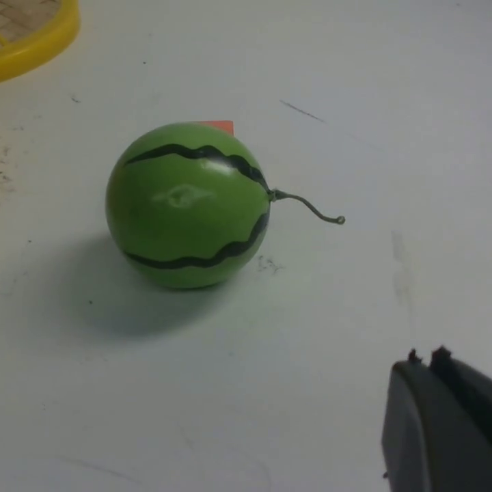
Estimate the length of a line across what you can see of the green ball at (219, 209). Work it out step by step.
Physical span: about 7.0 cm
Endpoints: (177, 123), (246, 264)
Apparent span = sqrt((246 - 177)^2 + (264 - 123)^2) = 157 px
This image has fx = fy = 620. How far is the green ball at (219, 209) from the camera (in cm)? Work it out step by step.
Distance = focal length * physical span / apparent span = 620 * 7.0 / 157 = 27.6 cm
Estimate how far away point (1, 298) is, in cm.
30.9
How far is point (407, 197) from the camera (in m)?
0.345
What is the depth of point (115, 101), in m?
0.453
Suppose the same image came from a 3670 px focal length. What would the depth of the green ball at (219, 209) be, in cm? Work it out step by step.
Distance = focal length * physical span / apparent span = 3670 * 7.0 / 157 = 163.6 cm
